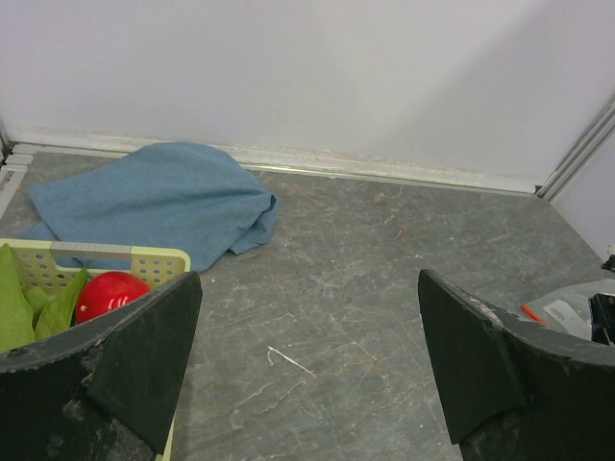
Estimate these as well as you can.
Query: Would it be false to say the red fruit seen at (111,288) is to the right of the green leaf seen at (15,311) from the camera's view?
Result: No.
Query: To get the red fruit seen at (111,288) sliding toward the green leaf, which side of it do I hit, left or right, camera view?
Result: Right.
Query: What sign is the basket seen at (155,266)'s horizontal offset from centre if leftward counts as positive, negative or positive?
Result: Positive.
